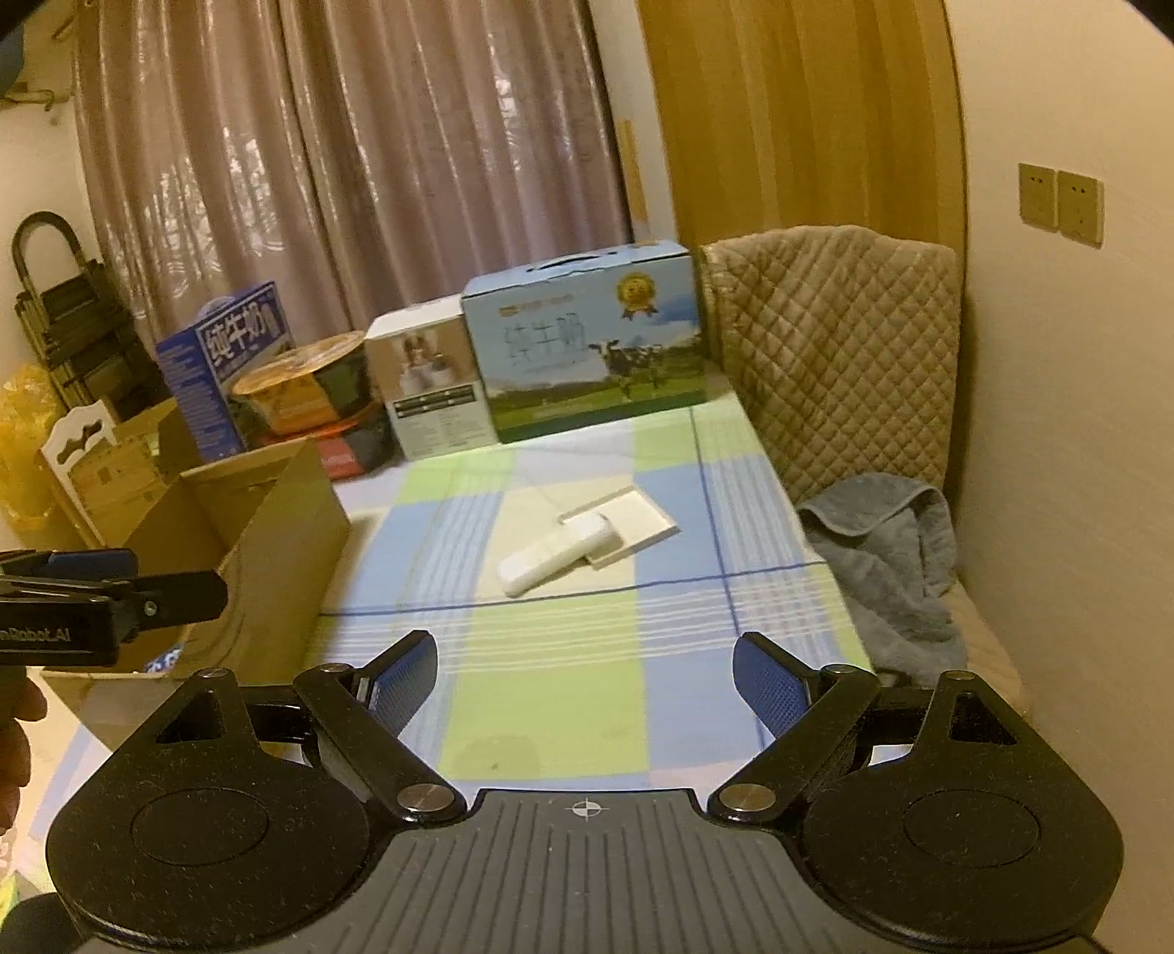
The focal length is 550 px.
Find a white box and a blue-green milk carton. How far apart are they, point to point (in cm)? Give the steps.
White box: at (434, 381), depth ~ 65.4 cm
Blue-green milk carton: at (591, 348), depth ~ 64.0 cm
Offset across the image ~ 19.9 cm
Depth offset = 65.4 - 64.0 = 1.4 cm
Straight-line distance = sqrt(offset across the image**2 + depth offset**2) = sqrt(19.9**2 + 1.4**2) = 19.9 cm
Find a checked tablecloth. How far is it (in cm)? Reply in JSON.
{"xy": [558, 683], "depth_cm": 39.7}
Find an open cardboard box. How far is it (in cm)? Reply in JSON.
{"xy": [279, 528], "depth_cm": 45.8}
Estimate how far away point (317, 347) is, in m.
0.66
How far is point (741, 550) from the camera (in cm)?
47.4
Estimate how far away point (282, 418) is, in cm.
63.6
